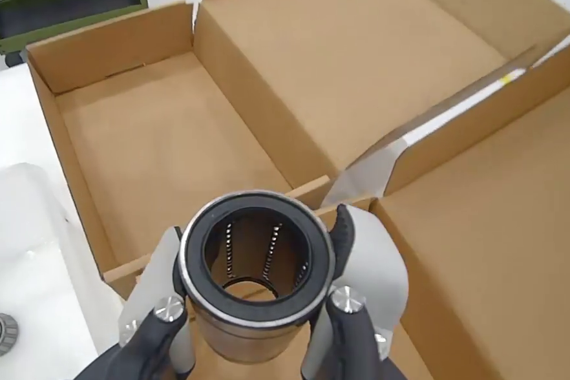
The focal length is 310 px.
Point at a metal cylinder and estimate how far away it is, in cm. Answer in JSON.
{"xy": [255, 262], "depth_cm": 14.0}
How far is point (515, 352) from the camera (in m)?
0.189
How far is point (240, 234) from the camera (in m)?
0.121
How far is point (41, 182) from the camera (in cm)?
23.9
